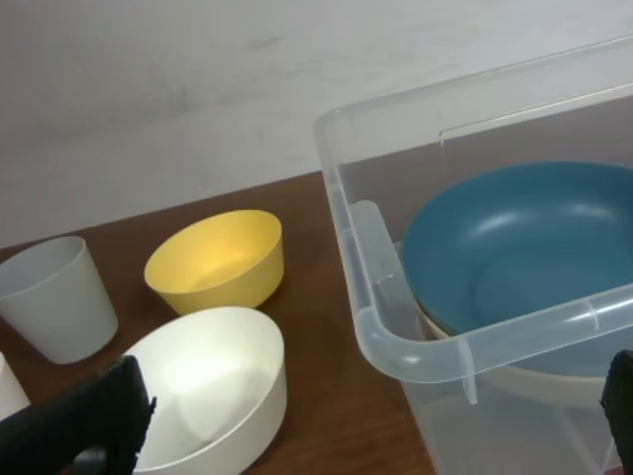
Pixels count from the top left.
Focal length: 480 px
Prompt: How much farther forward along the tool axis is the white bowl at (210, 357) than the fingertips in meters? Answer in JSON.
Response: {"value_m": 0.188}

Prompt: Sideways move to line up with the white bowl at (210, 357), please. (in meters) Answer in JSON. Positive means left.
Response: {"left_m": 0.121}

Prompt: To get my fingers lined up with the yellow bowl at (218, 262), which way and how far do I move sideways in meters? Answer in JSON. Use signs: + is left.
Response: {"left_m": 0.153}

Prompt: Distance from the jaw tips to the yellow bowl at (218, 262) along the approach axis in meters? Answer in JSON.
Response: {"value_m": 0.309}

